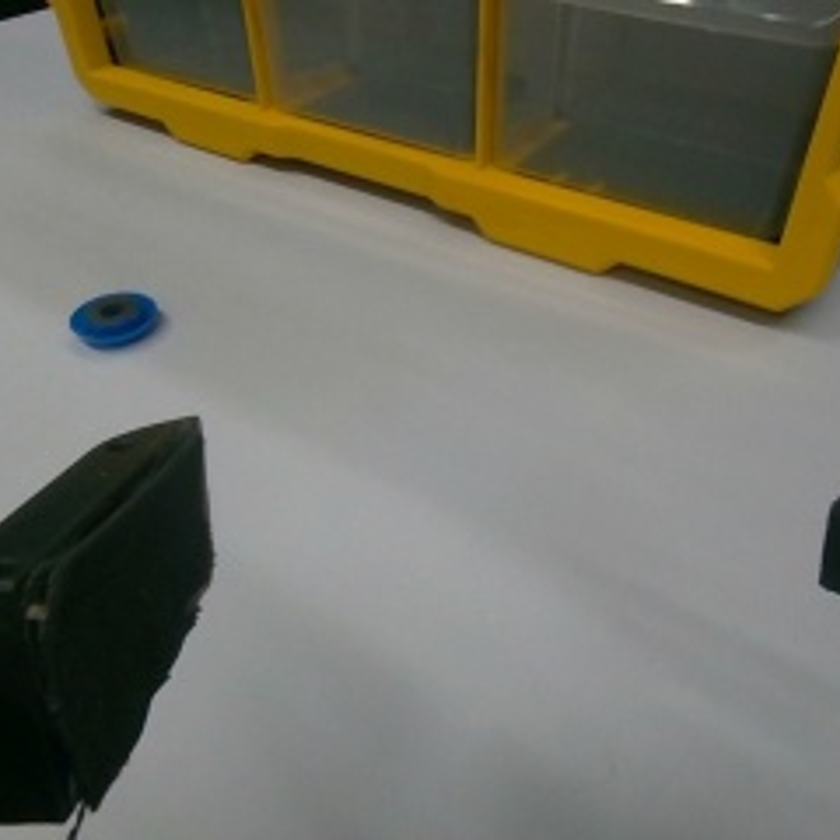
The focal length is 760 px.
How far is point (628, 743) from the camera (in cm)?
16.0
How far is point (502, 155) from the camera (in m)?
0.300
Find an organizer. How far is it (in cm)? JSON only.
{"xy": [656, 134], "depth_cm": 26.3}
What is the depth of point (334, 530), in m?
0.202
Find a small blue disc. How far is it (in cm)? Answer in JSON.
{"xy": [120, 316], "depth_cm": 26.4}
